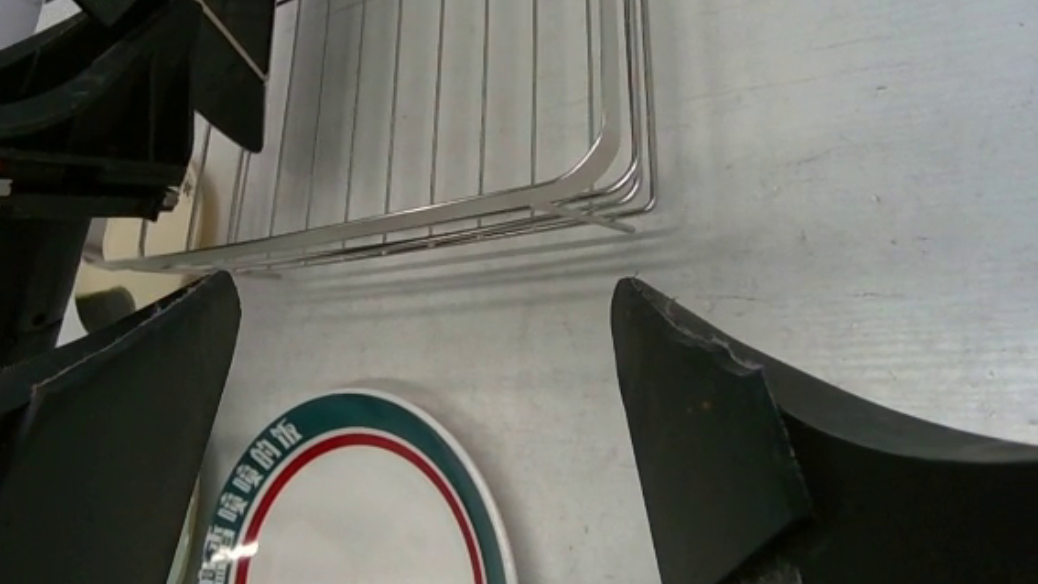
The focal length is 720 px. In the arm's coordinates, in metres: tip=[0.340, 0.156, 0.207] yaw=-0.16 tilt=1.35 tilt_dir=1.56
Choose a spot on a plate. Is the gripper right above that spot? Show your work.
Plate: pixel (356, 531)
Where the gripper would land: (703, 410)
Offset right in the image ≈ -0.181 m
Offset up in the image ≈ -0.046 m
Image right, in the arm's axes = (cos(yaw), sin(yaw)) = (cos(-0.16), sin(-0.16)) = (0.987, -0.159)
Image up, in the arm's axes = (-sin(yaw), cos(yaw)) = (0.159, 0.987)
Move = offset right × image right + offset up × image up = -0.181 × (0.987, -0.159) + (-0.046) × (0.159, 0.987) = (-0.186, -0.017) m
Goal = tip + move = (0.340, 0.156) + (-0.186, -0.017) = (0.154, 0.139) m
Length of the move = √((-0.186)² + (-0.017)²) = 0.187 m
Lined up (within 0.02 m)? 0.187 ≥ 0.02, so no
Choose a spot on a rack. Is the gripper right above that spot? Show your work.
Rack: pixel (462, 61)
Where the gripper would land: (703, 410)
Offset right in the image ≈ -0.111 m
Offset up in the image ≈ 0.209 m
Image right, in the arm's axes = (cos(yaw), sin(yaw)) = (cos(-0.16), sin(-0.16)) = (0.987, -0.159)
Image up, in the arm's axes = (-sin(yaw), cos(yaw)) = (0.159, 0.987)
Move = offset right × image right + offset up × image up = -0.111 × (0.987, -0.159) + 0.209 × (0.159, 0.987) = (-0.076, 0.224) m
Goal = tip + move = (0.340, 0.156) + (-0.076, 0.224) = (0.264, 0.380) m
Length of the move = √((-0.076)² + 0.224²) = 0.237 m
Lined up (within 0.02 m)? 0.237 ≥ 0.02, so no
